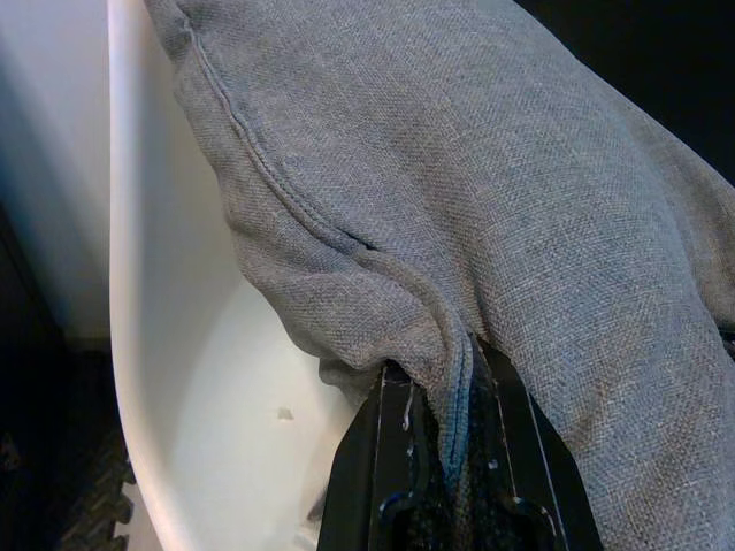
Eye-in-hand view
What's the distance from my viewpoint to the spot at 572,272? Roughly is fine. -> The picture puts the spot at 572,272 at a depth of 10 centimeters.
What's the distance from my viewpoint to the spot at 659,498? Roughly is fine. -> The picture puts the spot at 659,498 at a depth of 9 centimeters.
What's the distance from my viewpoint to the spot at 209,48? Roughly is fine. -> The picture puts the spot at 209,48 at a depth of 14 centimeters.
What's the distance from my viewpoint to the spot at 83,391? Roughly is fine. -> The picture puts the spot at 83,391 at a depth of 90 centimeters.
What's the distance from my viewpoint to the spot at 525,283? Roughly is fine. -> The picture puts the spot at 525,283 at a depth of 10 centimeters.
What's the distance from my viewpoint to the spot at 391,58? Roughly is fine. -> The picture puts the spot at 391,58 at a depth of 13 centimeters.
